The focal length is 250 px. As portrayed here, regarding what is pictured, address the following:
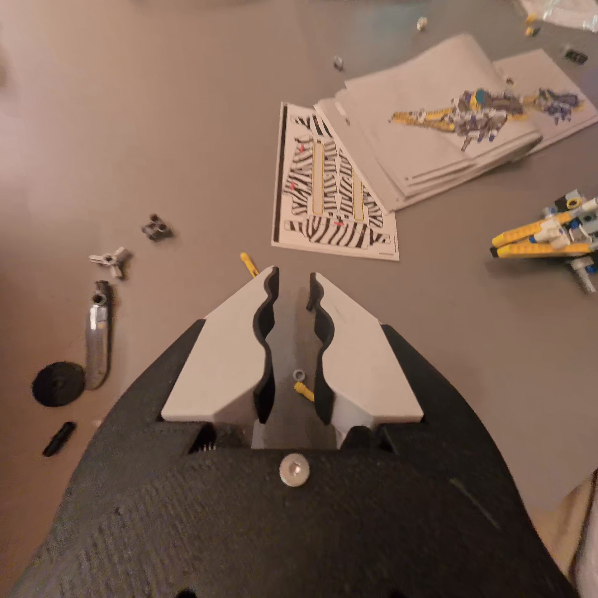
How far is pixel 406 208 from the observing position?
0.739 feet

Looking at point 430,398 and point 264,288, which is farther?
point 264,288

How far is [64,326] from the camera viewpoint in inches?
5.85

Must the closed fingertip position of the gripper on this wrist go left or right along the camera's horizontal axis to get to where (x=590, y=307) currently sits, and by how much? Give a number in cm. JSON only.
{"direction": "right", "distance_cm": 27.1}

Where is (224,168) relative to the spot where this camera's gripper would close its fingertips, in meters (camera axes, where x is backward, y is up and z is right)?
(-0.047, 0.090, -0.060)

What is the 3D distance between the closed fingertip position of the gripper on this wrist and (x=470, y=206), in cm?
20.0

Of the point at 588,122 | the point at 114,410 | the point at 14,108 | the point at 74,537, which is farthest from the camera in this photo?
the point at 588,122

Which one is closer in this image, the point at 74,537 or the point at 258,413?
the point at 74,537

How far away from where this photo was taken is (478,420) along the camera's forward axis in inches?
2.50

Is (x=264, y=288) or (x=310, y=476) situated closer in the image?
(x=310, y=476)

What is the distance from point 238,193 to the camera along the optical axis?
0.643ft

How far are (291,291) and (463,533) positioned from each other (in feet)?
0.496

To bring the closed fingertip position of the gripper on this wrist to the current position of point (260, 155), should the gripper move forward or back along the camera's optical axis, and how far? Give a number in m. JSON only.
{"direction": "forward", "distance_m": 0.057}

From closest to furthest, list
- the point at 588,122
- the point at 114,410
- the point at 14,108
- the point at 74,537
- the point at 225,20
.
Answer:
the point at 74,537, the point at 114,410, the point at 14,108, the point at 225,20, the point at 588,122

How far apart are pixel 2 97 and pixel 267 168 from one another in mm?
191

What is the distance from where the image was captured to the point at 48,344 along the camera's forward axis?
0.145 m

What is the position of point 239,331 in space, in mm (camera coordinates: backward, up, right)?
(-91, -12, -21)

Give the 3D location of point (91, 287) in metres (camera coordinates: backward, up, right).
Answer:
(-0.157, 0.007, -0.130)

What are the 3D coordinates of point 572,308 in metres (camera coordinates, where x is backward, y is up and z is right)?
(-0.229, -0.009, 0.249)

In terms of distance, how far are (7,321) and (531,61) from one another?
0.602 m

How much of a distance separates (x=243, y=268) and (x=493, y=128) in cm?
27.2

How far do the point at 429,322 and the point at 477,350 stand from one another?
0.147 feet

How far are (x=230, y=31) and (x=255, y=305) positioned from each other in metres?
0.298

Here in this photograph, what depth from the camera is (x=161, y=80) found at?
21.0 centimetres

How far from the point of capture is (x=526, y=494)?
0.174 m

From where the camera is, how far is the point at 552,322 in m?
0.221

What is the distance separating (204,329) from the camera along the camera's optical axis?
0.092 m
